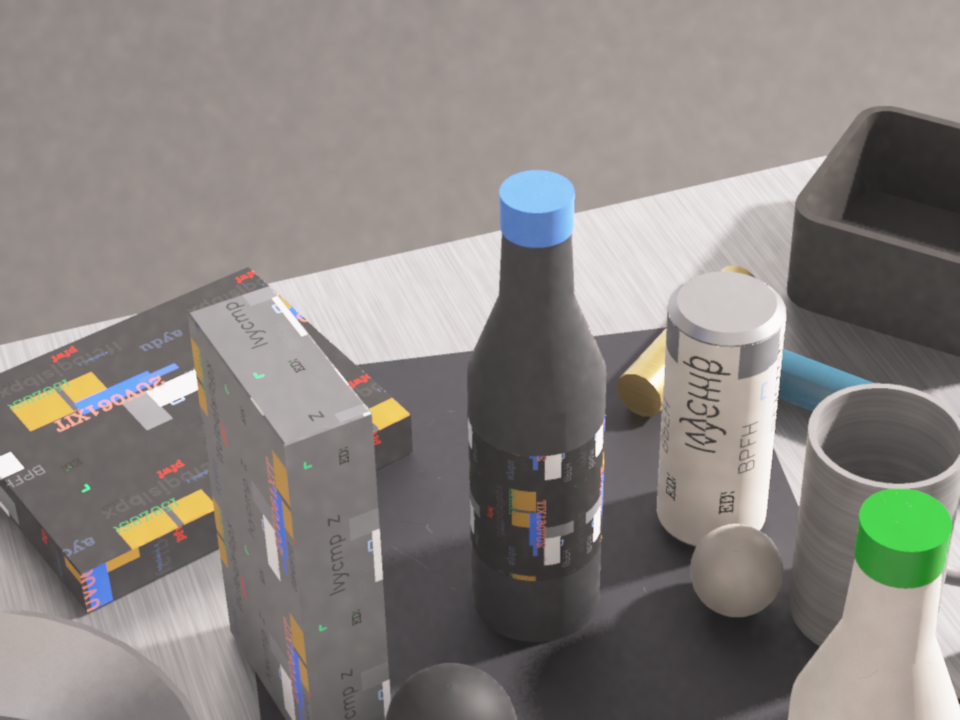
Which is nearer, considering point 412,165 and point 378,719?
point 378,719

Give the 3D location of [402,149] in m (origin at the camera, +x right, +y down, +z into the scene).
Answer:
(-0.108, -0.294, 2.850)

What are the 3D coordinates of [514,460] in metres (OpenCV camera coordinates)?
(0.015, 0.043, 0.871)

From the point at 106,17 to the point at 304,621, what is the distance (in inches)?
96.80

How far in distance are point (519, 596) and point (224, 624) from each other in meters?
0.14

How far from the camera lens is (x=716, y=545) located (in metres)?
0.93

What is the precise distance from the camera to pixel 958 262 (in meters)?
1.06

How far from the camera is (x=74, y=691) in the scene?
0.90 m

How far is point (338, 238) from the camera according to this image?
8.819 ft

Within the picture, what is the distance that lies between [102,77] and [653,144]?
2.704ft

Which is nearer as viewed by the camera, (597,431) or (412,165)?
(597,431)

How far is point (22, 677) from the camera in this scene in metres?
0.90

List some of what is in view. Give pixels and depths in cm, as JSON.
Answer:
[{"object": "ball", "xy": [736, 570], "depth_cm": 92.3}, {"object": "can", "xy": [718, 403], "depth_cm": 92.1}]

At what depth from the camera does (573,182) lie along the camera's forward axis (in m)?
2.78

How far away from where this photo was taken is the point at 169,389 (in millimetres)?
1043

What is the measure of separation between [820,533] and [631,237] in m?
0.33

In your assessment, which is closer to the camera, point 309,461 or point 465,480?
point 309,461

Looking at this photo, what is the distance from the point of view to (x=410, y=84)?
2.98 meters
